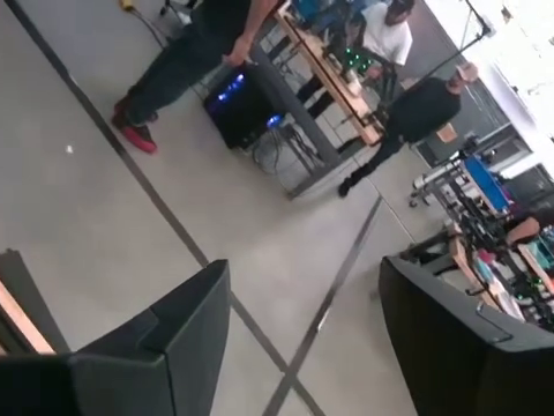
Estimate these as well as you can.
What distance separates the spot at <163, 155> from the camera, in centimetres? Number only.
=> 224.7
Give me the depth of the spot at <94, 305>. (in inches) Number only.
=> 57.7
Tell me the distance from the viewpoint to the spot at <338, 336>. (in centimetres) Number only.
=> 259.5
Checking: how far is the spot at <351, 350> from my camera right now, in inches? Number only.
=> 103.6
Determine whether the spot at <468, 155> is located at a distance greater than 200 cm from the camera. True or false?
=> true
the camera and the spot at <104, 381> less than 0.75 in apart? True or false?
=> false
